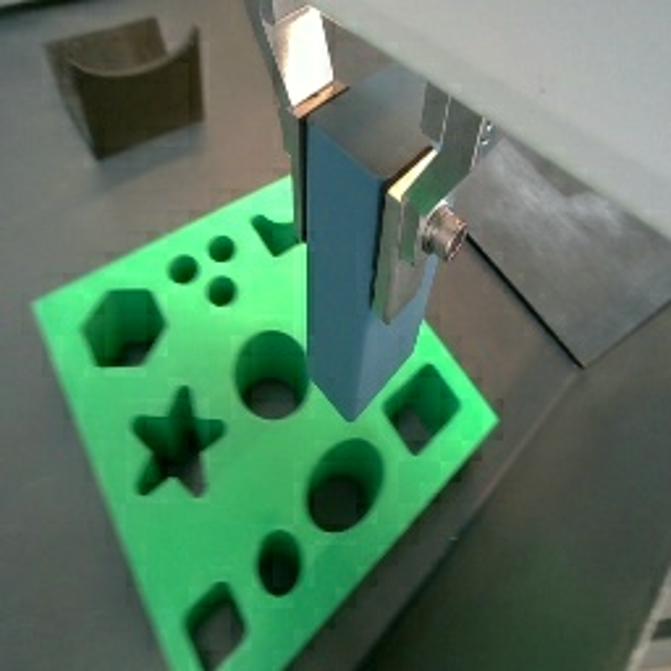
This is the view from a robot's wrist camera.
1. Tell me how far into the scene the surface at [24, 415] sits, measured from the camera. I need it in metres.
I'd say 0.29 metres.
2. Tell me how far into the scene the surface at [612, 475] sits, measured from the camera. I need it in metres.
I'd say 0.23 metres.
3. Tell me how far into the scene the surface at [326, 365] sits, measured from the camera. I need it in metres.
I'd say 0.18 metres.
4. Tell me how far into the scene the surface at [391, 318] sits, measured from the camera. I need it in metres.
I'd say 0.14 metres.
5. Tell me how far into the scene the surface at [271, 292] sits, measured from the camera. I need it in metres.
I'd say 0.31 metres.
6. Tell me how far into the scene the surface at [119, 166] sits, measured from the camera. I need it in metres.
I'd say 0.40 metres.
